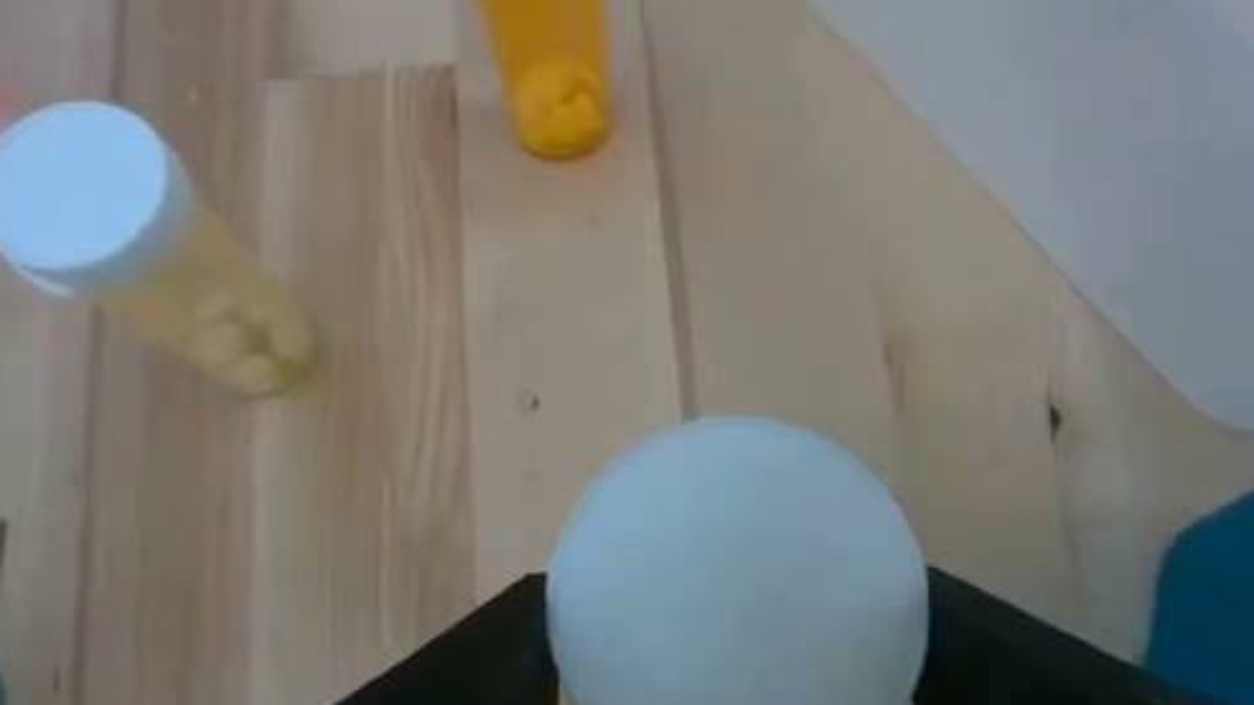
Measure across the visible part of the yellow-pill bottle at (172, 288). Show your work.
Physical size ≈ 6.3 cm
Endpoints: (11, 127), (275, 391)
Size in the image = √((275 - 11)² + (391 - 127)²) = 373 px
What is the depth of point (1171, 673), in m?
0.146
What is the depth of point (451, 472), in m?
0.167
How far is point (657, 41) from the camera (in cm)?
19.2
